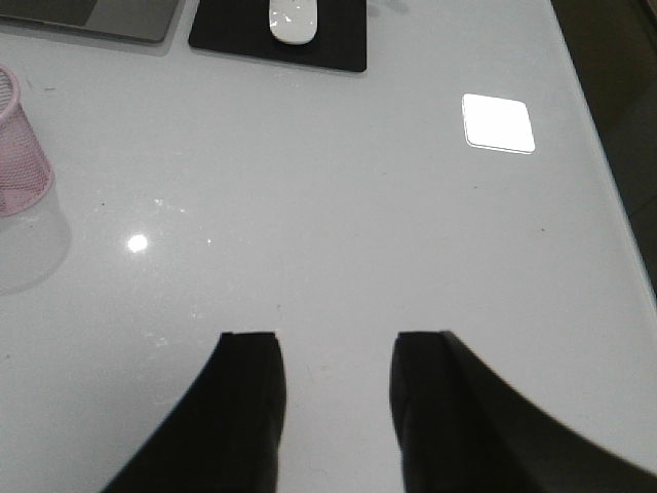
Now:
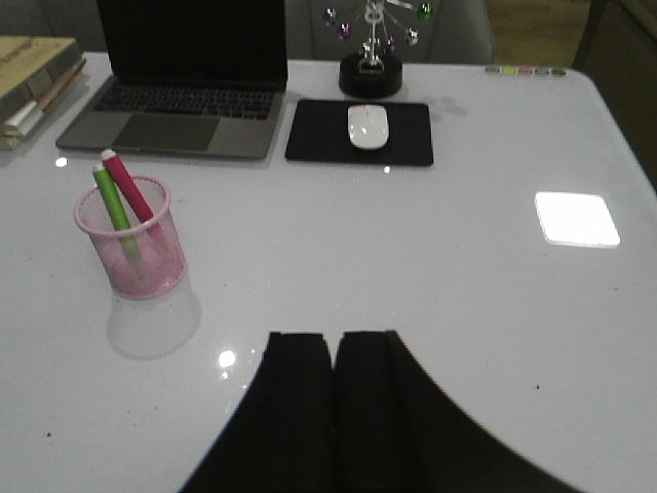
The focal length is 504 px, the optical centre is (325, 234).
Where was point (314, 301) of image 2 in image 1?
[216, 230]
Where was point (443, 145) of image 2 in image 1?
[379, 47]
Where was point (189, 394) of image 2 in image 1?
[51, 342]
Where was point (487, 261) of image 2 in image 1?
[416, 190]
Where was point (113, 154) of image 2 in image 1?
out of view
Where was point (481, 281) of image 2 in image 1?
[408, 214]
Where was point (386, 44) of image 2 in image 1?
out of view
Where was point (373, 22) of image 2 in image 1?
out of view
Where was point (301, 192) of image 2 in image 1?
[207, 91]
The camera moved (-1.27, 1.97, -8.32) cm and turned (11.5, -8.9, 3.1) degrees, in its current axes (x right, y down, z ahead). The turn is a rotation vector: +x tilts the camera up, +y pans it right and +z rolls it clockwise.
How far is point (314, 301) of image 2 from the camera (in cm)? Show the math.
Match in image 1: (216, 230)
Lens distortion: small
Without the rotation = (216, 230) rotated by (-11.5, 8.9, -3.1) degrees = (297, 335)
Shift in y = 335 - 301 = 34 px
Pixels from centre = 335 - 234 = 101 px
Depth = (focal length * move down - pixels from centre * move ahead) / shift = (504 * 1.97 - 101 * (-8.32)) / 34 = (992.88 - (-840.32)) / 34 = 1833.2 / 34 = 53.9 cm
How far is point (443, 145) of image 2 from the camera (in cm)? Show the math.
Match in image 1: (379, 47)
Lens distortion: small
Without the rotation = (379, 47) rotated by (-11.5, 8.9, -3.1) degrees = (448, 148)
Shift in x = 448 - 443 = 5 px, too small to triangulate
Depth by eye ~ 73.0 cm
